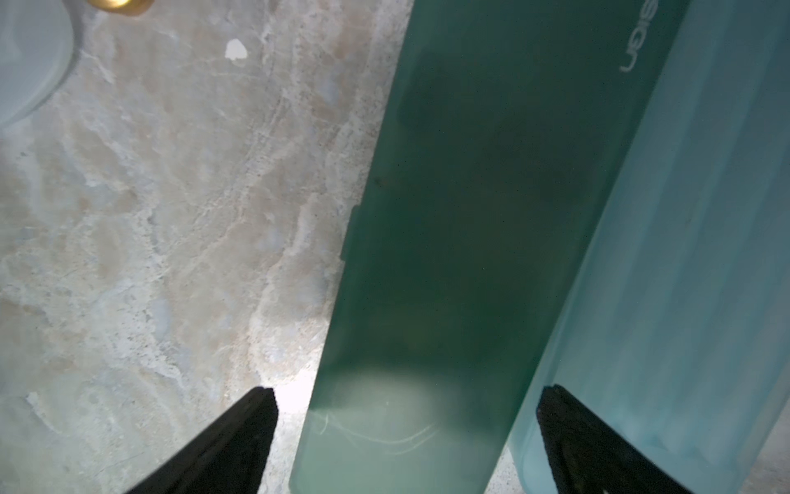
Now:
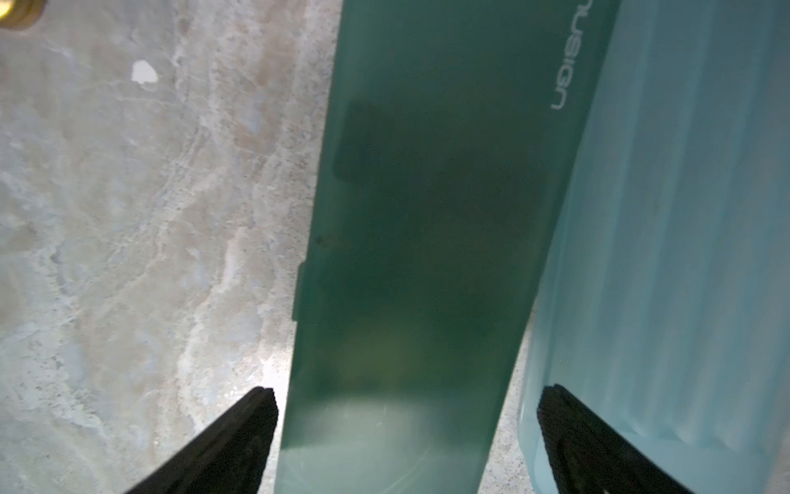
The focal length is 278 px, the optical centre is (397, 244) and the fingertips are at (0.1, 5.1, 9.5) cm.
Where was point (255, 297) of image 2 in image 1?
[323, 260]
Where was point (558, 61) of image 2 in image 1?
[633, 24]
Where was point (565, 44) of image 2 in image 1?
[641, 6]
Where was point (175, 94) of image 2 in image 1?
[261, 69]
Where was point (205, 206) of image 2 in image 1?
[282, 173]
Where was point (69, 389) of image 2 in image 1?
[155, 340]
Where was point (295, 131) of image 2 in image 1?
[368, 101]
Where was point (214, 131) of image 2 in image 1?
[294, 102]
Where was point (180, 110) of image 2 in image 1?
[264, 84]
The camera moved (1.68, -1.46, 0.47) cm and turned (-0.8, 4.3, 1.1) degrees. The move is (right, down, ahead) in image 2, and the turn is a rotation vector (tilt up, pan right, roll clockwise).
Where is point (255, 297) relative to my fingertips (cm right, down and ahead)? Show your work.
In image 1: (323, 260)
Lens distortion: small
Corrected for the turn = (323, 260) rotated by (0.8, -4.3, -1.1) degrees = (301, 258)
Shift in x = 301 - 255 = 46 px
Pixels from centre = 301 - 397 = -96 px
Depth = (focal length * move right - pixels from centre * move ahead) / shift = (278 * 1.68 - (-96) * 0.47) / 46 = (467.04 - (-45.12)) / 46 = 512.16 / 46 = 11.1 cm
Right of the camera ~ -5.7 cm
Down from the camera ~ 1.9 cm
Offset = (right, down, depth) - fingertips = (-5.7, 1.9, 11.1) - (0.1, 5.1, 9.5) = (-5.8, -3.2, 1.6) cm
If I closed now, would that point be between the fingertips? no
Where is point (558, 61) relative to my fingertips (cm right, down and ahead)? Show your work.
In image 1: (633, 24)
Lens distortion: small
Corrected for the turn = (633, 24) rotated by (0.8, -4.3, -1.1) degrees = (597, 26)
Shift in x = 597 - 558 = 39 px
Pixels from centre = 597 - 397 = 200 px
Depth = (focal length * move right - pixels from centre * move ahead) / shift = (278 * 1.68 - 200 * 0.47) / 39 = (467.04 - 94) / 39 = 373.04 / 39 = 9.6 cm
Right of the camera ~ 5.6 cm
Down from the camera ~ -5.9 cm
Offset = (right, down, depth) - fingertips = (5.6, -5.9, 9.6) - (0.1, 5.1, 9.5) = (5.5, -11.0, 0.1) cm
If I closed now, would that point be between the fingertips? no
